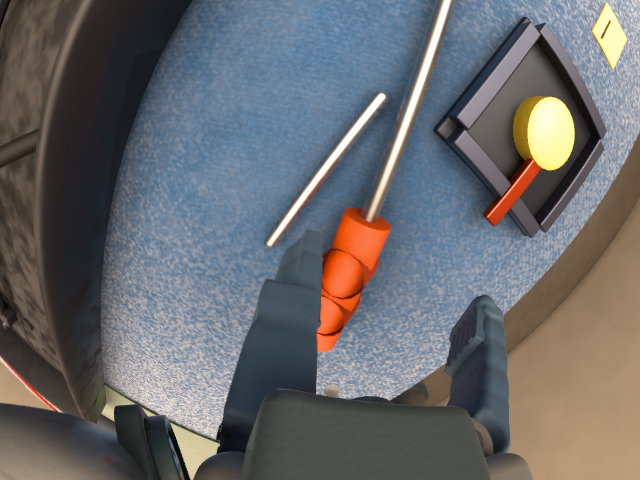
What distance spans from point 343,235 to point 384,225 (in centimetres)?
2.9

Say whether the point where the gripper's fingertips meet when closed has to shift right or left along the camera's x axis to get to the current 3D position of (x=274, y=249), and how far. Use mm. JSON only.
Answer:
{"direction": "left", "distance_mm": 34}

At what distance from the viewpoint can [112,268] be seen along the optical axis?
23.0 centimetres

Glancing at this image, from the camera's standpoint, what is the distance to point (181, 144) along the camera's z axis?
0.176 m

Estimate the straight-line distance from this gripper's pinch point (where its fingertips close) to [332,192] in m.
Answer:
0.062

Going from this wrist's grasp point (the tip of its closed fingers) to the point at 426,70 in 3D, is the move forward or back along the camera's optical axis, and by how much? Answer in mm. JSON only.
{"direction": "back", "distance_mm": 18}

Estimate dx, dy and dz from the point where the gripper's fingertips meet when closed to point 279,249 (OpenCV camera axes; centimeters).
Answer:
(-3.0, -0.3, 6.4)

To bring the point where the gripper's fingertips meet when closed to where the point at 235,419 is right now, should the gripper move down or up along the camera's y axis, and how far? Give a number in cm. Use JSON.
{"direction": "down", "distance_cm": 2.8}

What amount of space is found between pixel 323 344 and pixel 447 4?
26.6 cm

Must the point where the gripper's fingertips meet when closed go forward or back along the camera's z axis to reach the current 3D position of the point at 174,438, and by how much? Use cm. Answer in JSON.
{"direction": "back", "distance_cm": 10.4}

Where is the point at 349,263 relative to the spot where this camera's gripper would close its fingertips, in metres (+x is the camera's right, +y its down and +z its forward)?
(0.022, 0.005, 0.030)

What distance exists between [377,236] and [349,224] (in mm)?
20

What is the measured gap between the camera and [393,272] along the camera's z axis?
0.730ft

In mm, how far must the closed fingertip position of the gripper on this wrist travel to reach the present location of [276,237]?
57

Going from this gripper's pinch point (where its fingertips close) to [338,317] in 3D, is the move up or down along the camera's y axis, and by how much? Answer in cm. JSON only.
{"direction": "down", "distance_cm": 4.9}

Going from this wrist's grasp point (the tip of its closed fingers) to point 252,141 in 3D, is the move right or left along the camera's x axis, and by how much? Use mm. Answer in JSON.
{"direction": "left", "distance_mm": 44}

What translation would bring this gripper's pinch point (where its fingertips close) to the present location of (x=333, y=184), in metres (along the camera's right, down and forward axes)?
(0.012, -0.050, 0.040)

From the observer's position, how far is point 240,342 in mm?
266

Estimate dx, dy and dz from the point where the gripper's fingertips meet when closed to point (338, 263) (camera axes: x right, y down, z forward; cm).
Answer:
(1.5, 0.6, 3.4)

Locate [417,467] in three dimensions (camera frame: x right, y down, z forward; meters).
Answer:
(0.011, 0.026, 0.022)
